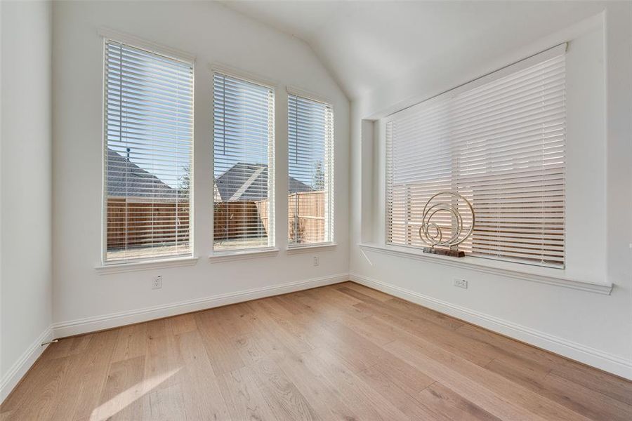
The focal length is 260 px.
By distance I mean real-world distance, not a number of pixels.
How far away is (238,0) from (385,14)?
4.92 ft

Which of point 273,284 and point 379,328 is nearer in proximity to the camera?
point 379,328

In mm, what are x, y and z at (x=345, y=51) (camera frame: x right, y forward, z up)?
(348, 3125, 1897)

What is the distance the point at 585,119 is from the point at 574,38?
0.60m

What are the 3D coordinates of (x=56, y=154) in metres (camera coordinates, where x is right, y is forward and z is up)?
(-2.00, 2.02, 0.44)

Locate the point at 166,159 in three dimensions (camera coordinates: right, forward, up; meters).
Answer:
(-1.41, 2.47, 0.48)

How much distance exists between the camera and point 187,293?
101 inches

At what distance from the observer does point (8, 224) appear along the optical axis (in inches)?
58.5

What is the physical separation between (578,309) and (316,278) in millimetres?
2432

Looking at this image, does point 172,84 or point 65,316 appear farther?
point 172,84

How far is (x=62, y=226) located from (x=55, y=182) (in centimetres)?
35

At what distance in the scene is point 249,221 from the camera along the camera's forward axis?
2943 mm

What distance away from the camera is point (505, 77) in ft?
7.38

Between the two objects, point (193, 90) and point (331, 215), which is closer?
point (193, 90)

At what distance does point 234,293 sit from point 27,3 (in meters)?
2.67

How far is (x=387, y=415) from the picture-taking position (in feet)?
4.31

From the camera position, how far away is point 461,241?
249 cm

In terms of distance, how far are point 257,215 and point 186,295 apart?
42.0 inches

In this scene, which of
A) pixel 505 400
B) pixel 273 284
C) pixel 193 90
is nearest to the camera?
pixel 505 400

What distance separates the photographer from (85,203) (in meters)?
2.12

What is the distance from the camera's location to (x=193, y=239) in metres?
2.58

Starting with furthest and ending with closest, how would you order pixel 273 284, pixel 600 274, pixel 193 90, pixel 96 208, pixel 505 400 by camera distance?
1. pixel 273 284
2. pixel 193 90
3. pixel 96 208
4. pixel 600 274
5. pixel 505 400

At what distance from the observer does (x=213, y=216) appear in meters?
2.69
